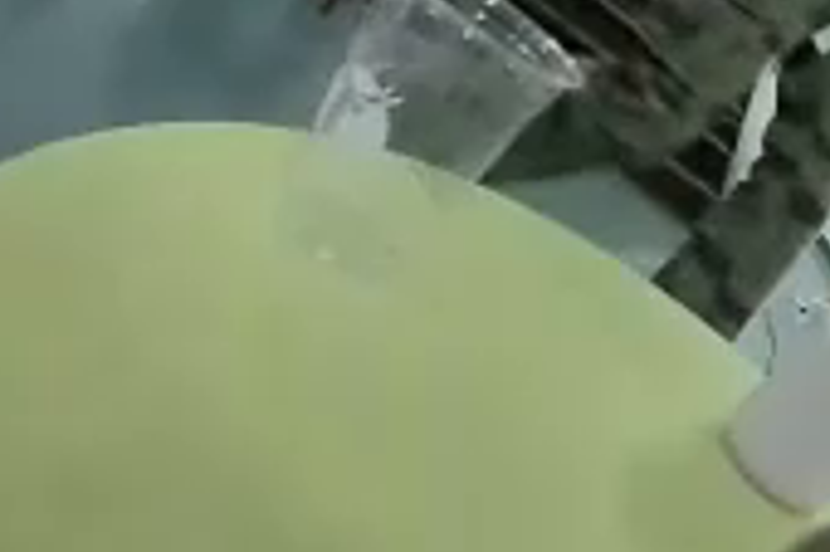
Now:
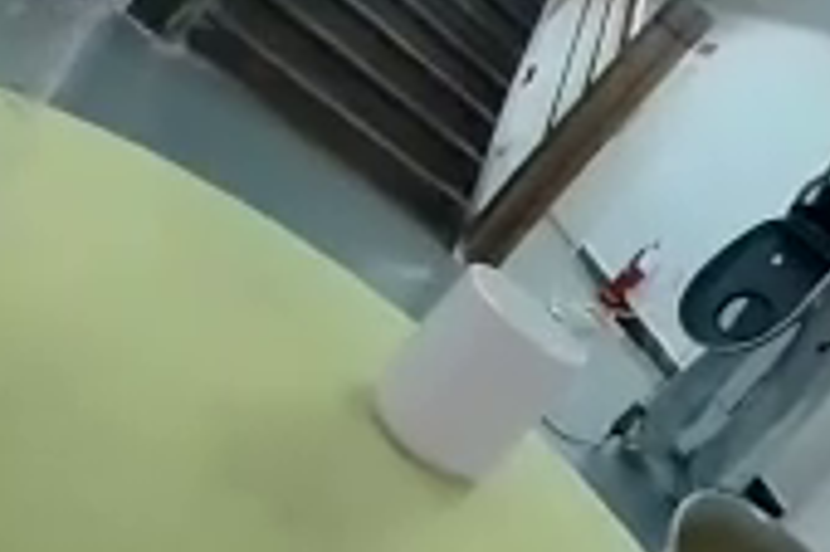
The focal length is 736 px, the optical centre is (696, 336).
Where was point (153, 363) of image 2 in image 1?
[575, 421]
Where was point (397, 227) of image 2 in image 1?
[655, 222]
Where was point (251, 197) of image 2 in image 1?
[523, 196]
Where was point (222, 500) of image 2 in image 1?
[651, 550]
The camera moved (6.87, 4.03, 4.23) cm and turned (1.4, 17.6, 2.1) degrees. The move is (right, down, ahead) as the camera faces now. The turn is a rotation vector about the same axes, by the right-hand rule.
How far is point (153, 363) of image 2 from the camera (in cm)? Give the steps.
Same point in image 1: (575, 421)
Lens distortion: too large to triangulate
Depth ≈ 26.6 cm
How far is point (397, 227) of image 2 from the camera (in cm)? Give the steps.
Same point in image 1: (655, 222)
Lens distortion: too large to triangulate
Depth ≈ 232.9 cm
